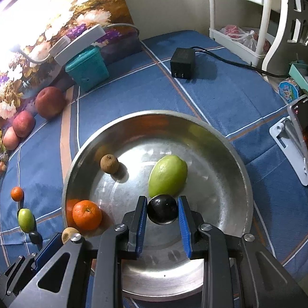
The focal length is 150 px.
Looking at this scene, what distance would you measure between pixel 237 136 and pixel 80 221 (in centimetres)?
23.8

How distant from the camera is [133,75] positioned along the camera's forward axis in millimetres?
275

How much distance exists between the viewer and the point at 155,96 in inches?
9.36

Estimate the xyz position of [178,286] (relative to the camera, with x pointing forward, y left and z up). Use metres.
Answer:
(0.109, -0.026, -0.146)

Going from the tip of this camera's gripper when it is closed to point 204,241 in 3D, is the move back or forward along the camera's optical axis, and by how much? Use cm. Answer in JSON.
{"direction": "back", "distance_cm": 5.9}

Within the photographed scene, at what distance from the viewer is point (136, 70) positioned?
28.0 cm

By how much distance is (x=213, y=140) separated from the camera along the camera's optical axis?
0.16m

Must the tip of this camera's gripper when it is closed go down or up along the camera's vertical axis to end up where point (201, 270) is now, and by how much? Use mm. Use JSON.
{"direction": "down", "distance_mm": 86}

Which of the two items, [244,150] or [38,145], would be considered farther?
[38,145]

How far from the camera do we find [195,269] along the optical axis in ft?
0.41

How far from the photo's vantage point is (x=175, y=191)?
14.9cm

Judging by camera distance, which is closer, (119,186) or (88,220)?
(88,220)

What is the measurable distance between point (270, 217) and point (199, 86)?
23.7 cm

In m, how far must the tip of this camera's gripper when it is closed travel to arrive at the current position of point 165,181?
0.03

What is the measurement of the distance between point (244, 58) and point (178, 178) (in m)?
0.40

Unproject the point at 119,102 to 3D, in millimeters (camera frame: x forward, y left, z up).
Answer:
(248, 64, 94)

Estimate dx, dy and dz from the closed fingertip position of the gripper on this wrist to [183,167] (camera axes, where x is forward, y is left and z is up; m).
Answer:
(0.024, -0.024, 0.030)

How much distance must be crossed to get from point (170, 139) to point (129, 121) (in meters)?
0.06

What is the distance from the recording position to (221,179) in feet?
0.53

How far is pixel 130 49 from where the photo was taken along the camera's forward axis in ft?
1.00

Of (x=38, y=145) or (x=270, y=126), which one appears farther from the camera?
(x=38, y=145)

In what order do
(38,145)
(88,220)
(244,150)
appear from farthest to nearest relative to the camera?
(38,145) → (244,150) → (88,220)

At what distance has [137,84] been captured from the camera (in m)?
0.26

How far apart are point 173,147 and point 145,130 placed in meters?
0.04

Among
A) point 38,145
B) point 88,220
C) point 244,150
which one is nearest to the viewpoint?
point 88,220

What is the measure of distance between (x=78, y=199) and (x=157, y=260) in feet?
0.44

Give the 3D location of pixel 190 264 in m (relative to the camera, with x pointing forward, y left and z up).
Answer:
(0.132, -0.042, -0.130)
